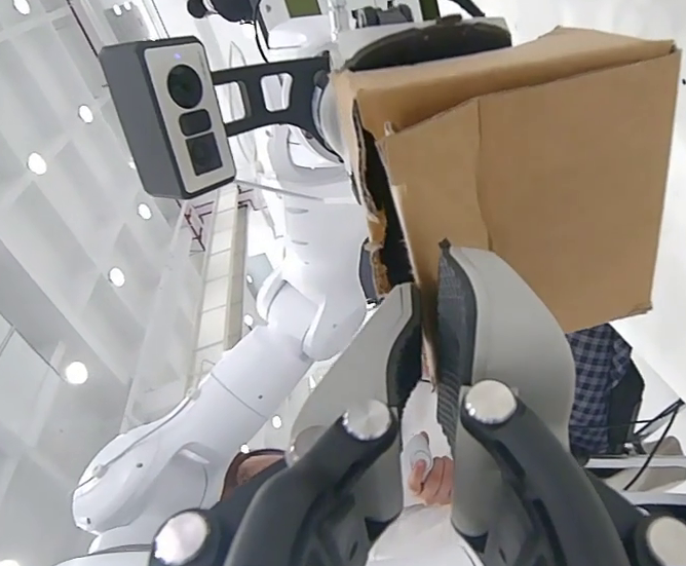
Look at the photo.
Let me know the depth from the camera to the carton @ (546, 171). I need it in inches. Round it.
5 inches
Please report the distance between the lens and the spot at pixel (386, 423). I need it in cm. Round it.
8 centimeters
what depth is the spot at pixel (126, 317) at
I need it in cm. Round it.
589 centimeters
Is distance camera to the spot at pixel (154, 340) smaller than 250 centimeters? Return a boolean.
false
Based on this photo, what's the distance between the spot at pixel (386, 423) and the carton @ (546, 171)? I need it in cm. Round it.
8 centimeters
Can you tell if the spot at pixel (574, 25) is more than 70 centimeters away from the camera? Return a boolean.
false
